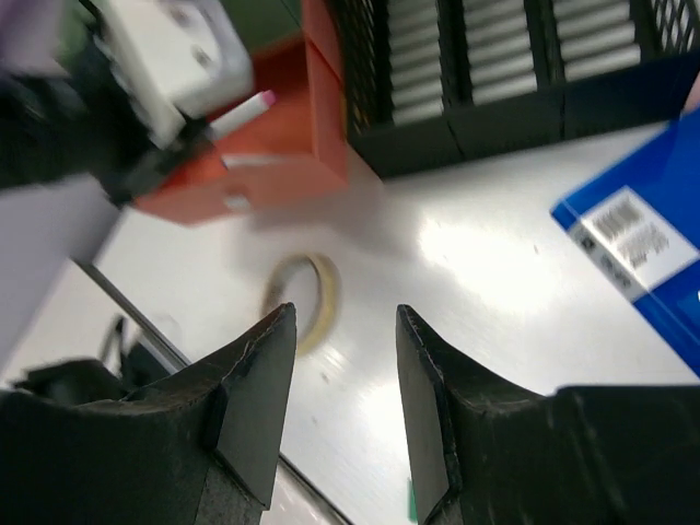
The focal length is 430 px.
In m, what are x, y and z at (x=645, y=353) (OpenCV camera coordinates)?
(0.208, 0.068, 0.308)

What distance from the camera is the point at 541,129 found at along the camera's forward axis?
0.345 metres

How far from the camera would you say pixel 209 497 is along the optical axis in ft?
0.230

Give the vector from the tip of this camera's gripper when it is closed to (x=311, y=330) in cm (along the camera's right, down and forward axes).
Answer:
(-4.1, 4.9, 26.5)

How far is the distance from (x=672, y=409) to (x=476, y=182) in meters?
0.381

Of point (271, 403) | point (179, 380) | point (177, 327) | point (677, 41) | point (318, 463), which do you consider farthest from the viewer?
point (177, 327)

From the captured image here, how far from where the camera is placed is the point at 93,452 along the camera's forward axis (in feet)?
0.144

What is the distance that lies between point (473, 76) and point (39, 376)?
47.0 cm

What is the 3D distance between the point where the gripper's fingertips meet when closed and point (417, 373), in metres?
0.061

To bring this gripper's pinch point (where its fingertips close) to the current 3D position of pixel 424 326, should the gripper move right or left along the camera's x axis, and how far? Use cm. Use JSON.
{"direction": "right", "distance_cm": 2.3}

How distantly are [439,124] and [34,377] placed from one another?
0.387 m

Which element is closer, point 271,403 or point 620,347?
point 271,403

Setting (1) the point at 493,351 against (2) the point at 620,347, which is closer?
(2) the point at 620,347

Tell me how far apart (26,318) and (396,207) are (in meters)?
0.558

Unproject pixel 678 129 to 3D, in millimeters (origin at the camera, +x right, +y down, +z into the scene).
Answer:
(248, -101, 330)

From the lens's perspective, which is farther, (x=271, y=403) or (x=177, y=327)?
(x=177, y=327)

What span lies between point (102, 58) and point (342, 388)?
1.018 feet

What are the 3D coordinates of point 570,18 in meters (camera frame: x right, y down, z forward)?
(0.194, -0.223, 0.391)

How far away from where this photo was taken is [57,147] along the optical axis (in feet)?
0.699

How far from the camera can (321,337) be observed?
42.0cm

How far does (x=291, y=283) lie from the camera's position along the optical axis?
1.479 feet

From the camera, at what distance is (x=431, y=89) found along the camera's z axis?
1.425ft

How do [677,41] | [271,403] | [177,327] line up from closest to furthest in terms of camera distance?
[271,403], [677,41], [177,327]

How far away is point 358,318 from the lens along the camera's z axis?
41.0 cm

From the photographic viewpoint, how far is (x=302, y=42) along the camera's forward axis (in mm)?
332

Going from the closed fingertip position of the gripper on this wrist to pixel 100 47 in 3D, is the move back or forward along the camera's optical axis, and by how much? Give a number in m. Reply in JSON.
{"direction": "forward", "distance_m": 0.073}

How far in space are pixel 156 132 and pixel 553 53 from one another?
34.4 cm
